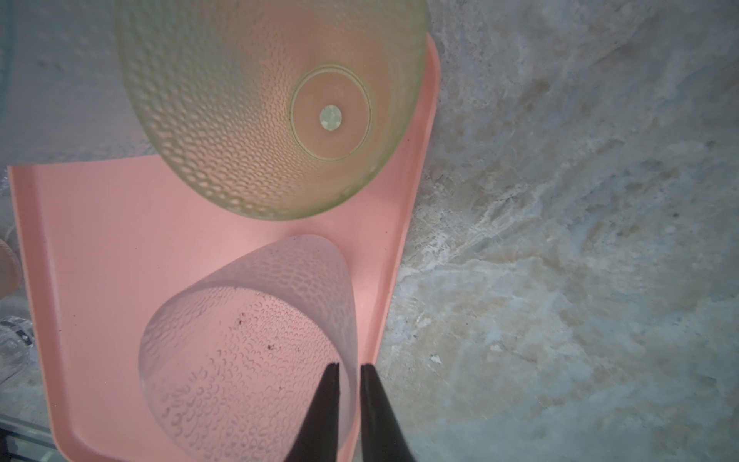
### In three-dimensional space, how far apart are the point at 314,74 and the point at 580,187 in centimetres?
Looks like 17.0 cm.

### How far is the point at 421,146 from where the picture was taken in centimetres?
About 14.7 cm from the camera.

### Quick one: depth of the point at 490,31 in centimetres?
14.1 cm.

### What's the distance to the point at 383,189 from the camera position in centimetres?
The point at 383,189 sits about 16.4 cm away.

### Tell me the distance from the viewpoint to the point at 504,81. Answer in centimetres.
Looks like 14.6 cm.

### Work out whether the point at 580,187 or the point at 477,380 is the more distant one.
The point at 477,380 sits farther back.

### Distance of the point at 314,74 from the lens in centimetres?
It's roughly 15.1 cm from the lens.

